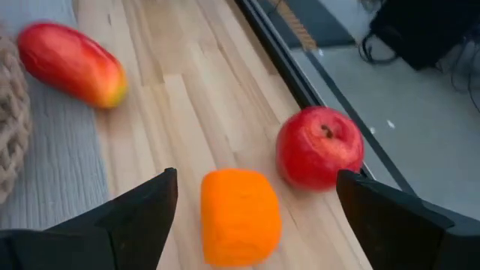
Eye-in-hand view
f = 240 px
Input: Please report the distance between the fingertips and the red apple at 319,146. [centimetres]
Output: Estimated at 11.0 centimetres.
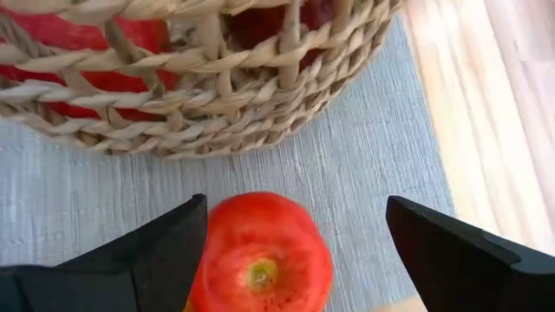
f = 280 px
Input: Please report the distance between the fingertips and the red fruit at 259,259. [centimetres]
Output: Estimated at 3.4 centimetres.
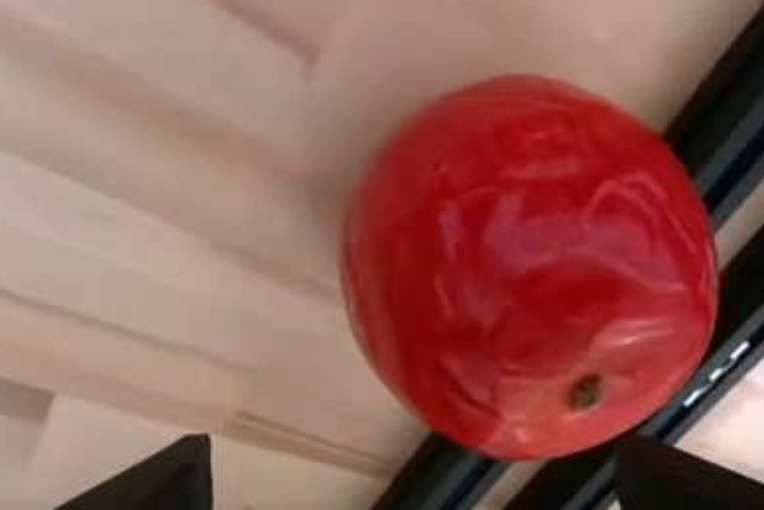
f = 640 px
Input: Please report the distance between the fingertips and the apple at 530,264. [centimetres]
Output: Estimated at 3.8 centimetres.
